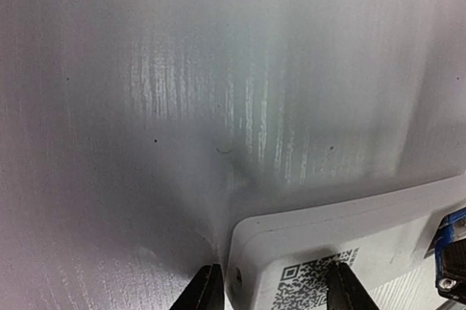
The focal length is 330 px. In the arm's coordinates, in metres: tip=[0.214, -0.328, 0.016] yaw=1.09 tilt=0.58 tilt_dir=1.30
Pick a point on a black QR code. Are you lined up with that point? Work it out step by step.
Black QR code: pixel (303, 288)
Spot straight below the gripper: (272, 281)
Error right in the picture ≈ 0.006 m
Error up in the picture ≈ 0.000 m
Picture right, in the arm's axes = (cos(yaw), sin(yaw)) = (cos(1.09), sin(1.09)) = (0.462, 0.887)
Picture up, in the arm's axes = (-sin(yaw), cos(yaw)) = (-0.887, 0.462)
Move = error right × picture right + error up × picture up = 0.006 × (0.462, 0.887) + 0.000 × (-0.887, 0.462) = (0.003, 0.005) m
New position = tip + move = (0.214, -0.328) + (0.003, 0.005) = (0.217, -0.323) m
Length of the move = √(0.003² + 0.005²) = 0.006 m
Lined up (within 0.02 m)? 0.006 < 0.02, so yes
